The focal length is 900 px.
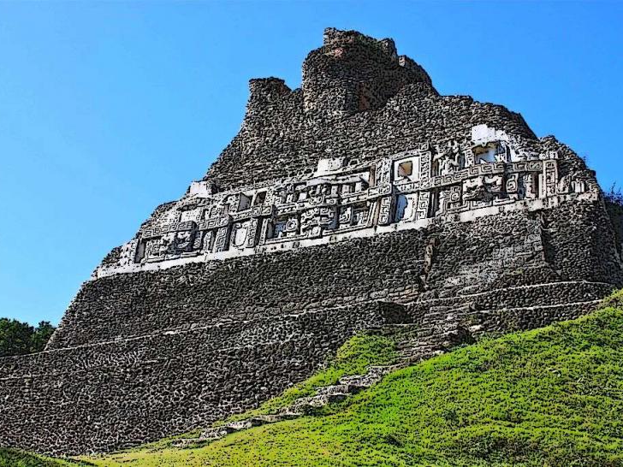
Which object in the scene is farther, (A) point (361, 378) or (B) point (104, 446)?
(B) point (104, 446)

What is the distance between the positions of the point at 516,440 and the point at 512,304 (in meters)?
6.38

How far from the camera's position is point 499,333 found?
1860cm

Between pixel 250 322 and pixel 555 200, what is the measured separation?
28.3ft

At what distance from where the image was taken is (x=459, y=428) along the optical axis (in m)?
14.6

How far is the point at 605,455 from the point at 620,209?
1309 centimetres

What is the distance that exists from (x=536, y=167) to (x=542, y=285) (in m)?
5.51

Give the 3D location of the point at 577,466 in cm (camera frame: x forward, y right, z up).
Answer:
(1296, 384, -337)

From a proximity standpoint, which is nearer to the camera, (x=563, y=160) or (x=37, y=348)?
(x=563, y=160)

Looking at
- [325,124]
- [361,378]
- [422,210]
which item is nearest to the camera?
[361,378]

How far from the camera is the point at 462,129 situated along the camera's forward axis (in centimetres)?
2666

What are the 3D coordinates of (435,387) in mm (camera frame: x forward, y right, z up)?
(16173, 2229, -2769)

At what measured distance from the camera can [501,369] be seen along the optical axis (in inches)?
639

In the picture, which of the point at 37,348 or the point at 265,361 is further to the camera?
the point at 37,348

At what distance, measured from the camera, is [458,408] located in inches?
597

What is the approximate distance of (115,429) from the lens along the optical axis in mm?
22173

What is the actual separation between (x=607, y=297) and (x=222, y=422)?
864cm

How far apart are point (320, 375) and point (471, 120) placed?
10846 mm

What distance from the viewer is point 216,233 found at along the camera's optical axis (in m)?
29.5

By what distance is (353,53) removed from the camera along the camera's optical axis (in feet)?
106

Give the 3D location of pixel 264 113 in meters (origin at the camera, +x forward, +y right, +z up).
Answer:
(32.67, -1.70, 4.37)

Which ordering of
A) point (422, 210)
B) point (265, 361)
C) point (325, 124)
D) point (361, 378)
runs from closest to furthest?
point (361, 378), point (265, 361), point (422, 210), point (325, 124)

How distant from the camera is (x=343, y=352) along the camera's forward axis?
20058 millimetres
